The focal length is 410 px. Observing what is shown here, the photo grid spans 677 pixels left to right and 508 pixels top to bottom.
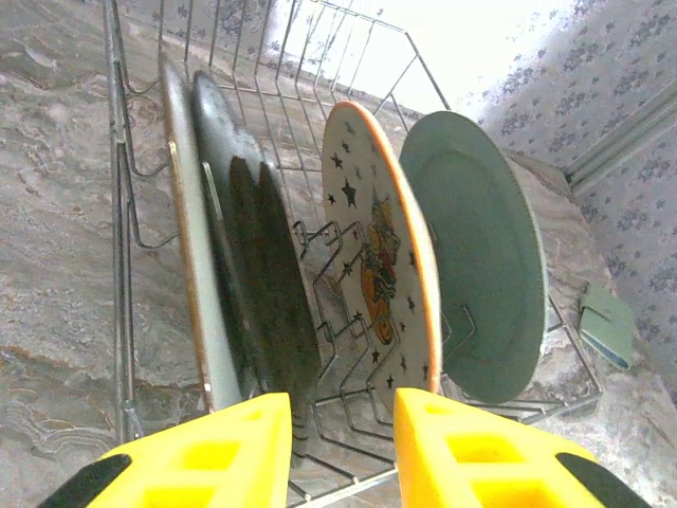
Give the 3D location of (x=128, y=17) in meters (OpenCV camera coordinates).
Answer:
(-0.243, -0.272, 0.469)

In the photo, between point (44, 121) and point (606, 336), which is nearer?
point (44, 121)

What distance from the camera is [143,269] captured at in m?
0.327

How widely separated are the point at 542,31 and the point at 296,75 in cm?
33.6

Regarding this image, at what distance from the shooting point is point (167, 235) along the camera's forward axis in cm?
35.1

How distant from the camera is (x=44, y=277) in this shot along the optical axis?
0.293m

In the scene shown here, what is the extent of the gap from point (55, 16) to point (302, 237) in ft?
1.131

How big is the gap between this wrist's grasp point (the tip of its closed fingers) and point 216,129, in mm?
127

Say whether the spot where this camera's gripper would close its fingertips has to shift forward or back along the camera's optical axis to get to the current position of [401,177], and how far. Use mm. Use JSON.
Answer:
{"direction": "forward", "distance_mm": 99}

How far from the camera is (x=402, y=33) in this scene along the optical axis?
1.738 feet

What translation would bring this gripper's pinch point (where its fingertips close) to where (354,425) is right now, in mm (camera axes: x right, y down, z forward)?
(11, 104, 242)

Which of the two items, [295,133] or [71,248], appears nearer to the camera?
[71,248]

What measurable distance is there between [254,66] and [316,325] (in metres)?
0.352

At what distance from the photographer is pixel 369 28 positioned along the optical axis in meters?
0.530

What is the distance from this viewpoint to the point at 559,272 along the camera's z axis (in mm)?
574

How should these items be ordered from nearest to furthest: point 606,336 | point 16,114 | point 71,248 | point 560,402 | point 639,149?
point 71,248 → point 16,114 → point 560,402 → point 606,336 → point 639,149

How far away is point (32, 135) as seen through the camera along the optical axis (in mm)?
344

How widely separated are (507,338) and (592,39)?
0.524 metres

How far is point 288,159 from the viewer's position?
460mm

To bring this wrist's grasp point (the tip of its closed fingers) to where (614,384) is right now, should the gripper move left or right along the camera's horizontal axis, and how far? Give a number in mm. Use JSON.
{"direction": "right", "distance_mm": 334}

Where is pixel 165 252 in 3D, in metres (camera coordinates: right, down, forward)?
(-0.145, -0.002, 0.342)

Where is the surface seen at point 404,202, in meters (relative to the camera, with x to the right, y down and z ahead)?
(0.029, -0.024, 0.189)

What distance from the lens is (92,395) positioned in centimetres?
26.9

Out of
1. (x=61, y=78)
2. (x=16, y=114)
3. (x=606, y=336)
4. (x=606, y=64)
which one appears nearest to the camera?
(x=16, y=114)

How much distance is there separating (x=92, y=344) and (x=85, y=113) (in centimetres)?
22.4

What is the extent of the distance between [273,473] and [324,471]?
265 millimetres

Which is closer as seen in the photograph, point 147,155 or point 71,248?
point 71,248
